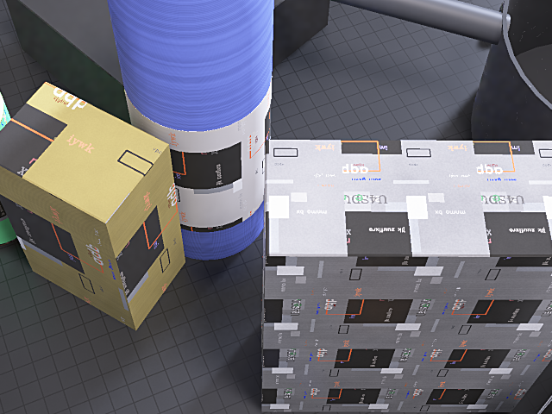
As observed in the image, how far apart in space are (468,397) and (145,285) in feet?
0.713

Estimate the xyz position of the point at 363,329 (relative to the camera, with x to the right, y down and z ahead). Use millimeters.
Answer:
(46, 64, 464)

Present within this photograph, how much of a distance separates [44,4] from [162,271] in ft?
0.743

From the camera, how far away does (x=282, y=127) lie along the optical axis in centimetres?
69.6

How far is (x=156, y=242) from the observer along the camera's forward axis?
56.2cm

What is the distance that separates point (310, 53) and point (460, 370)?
1.056 ft

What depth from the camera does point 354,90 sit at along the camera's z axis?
0.716m

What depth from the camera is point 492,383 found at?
1.751ft

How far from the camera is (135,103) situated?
505mm

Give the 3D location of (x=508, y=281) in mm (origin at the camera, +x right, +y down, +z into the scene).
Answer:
(108, 35, 417)

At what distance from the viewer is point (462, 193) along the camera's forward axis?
41.1 cm

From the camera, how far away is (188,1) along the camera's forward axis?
426mm

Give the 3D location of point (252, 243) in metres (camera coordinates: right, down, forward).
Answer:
(-0.017, 0.026, 0.642)

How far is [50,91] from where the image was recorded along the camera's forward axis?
0.524 meters

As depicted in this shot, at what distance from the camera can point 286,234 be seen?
398 mm

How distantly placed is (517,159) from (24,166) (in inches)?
10.48
